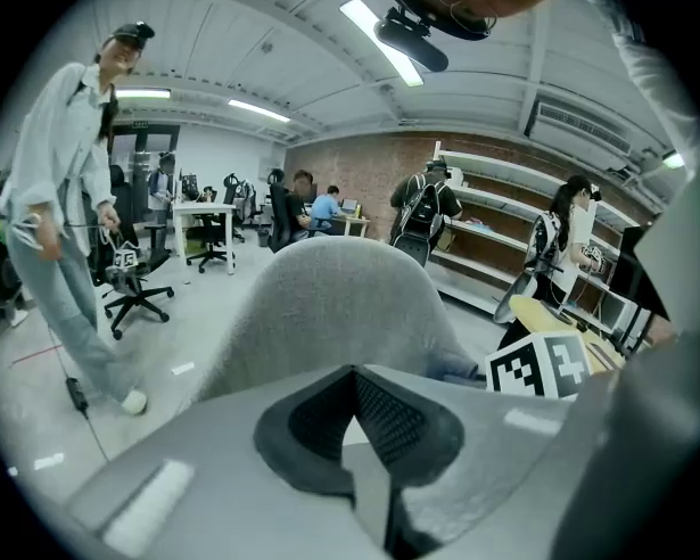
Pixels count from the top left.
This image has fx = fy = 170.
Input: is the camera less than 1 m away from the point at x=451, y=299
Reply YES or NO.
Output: NO
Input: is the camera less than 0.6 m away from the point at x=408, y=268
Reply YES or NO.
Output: YES
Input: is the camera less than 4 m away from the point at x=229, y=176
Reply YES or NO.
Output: YES
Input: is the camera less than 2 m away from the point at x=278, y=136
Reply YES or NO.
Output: NO
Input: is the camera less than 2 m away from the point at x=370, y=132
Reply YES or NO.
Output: NO
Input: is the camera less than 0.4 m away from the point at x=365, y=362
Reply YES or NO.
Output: YES
